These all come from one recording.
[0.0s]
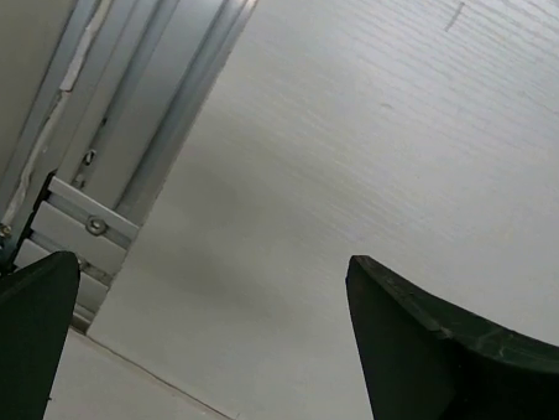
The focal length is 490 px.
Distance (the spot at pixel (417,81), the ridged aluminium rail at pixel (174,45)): 120mm
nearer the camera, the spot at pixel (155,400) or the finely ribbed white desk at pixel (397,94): The finely ribbed white desk at pixel (397,94)
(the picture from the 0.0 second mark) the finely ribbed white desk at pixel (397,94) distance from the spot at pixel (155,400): 226mm
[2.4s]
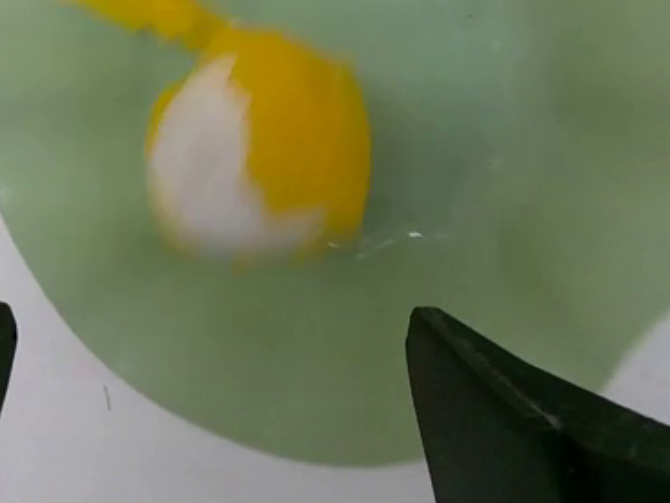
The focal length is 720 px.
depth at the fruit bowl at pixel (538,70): 241mm
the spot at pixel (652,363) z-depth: 278mm
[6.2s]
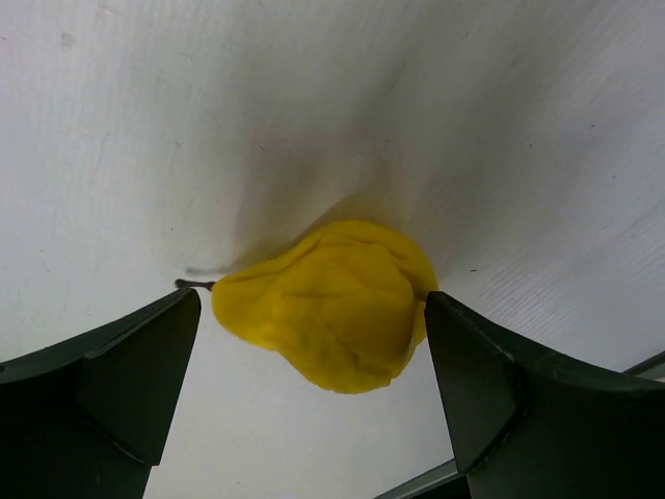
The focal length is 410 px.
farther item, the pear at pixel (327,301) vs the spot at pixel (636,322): The spot at pixel (636,322)
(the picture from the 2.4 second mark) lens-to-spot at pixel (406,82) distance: 253mm
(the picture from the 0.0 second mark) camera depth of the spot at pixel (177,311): 280mm
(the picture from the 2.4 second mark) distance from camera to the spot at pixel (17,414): 346mm
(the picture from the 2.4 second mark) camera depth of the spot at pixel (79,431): 341mm
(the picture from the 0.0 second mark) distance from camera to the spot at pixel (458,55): 229mm
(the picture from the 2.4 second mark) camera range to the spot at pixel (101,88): 245mm
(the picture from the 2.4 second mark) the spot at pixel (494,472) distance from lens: 103mm
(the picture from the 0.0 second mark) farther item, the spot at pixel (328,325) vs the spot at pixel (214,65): The spot at pixel (328,325)
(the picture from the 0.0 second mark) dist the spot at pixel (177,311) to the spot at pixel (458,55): 198mm
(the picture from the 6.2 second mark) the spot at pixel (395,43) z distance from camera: 118mm
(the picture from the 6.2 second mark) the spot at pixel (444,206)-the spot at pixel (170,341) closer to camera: The spot at pixel (170,341)
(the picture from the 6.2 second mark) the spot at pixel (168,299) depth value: 133mm
